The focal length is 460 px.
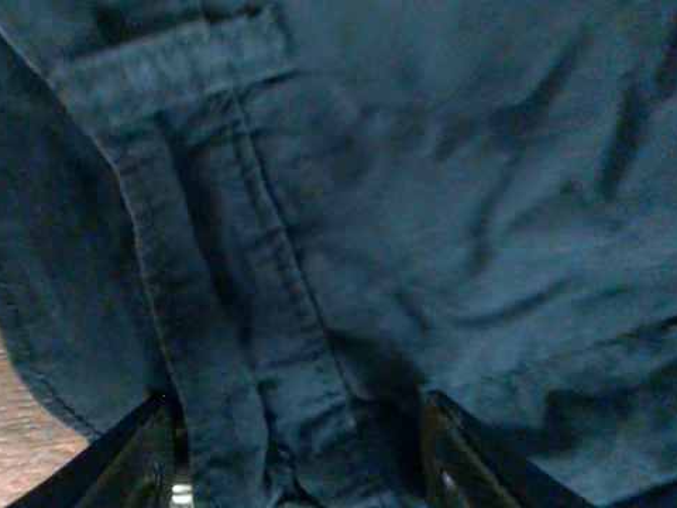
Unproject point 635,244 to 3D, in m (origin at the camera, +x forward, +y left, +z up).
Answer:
(0.104, -0.064, 0.002)

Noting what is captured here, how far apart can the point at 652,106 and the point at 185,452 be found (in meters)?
0.12

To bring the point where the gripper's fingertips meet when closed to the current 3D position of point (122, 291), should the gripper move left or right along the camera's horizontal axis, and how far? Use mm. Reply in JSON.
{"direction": "left", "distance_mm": 34}

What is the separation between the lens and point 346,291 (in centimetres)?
9.3

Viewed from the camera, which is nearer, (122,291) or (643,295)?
(122,291)

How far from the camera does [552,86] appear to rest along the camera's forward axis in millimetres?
96

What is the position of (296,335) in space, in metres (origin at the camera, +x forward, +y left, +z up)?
(0.091, 0.008, -0.016)

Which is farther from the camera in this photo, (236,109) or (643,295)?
(643,295)

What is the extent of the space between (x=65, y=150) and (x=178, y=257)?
3.0 centimetres

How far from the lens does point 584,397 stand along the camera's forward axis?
10.9cm

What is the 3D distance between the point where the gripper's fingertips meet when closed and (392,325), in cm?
2.7

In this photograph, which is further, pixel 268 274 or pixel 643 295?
pixel 643 295

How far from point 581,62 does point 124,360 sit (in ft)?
0.36

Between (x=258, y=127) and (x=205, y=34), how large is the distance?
1.9 cm

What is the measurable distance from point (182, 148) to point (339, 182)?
0.03 m

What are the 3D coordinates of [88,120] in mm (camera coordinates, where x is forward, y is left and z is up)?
(80, 46, 24)

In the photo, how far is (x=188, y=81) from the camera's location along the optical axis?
0.08 m

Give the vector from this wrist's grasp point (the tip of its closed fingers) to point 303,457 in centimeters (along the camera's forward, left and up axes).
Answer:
(-0.1, -0.1, -0.8)

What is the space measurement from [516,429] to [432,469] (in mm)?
25

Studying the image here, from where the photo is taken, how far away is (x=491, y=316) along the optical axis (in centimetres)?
10.0

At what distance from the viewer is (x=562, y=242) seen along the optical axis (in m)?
0.10

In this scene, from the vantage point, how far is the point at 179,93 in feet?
0.27

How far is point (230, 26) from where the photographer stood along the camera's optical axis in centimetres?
8.3

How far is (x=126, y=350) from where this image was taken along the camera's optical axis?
3.43 inches
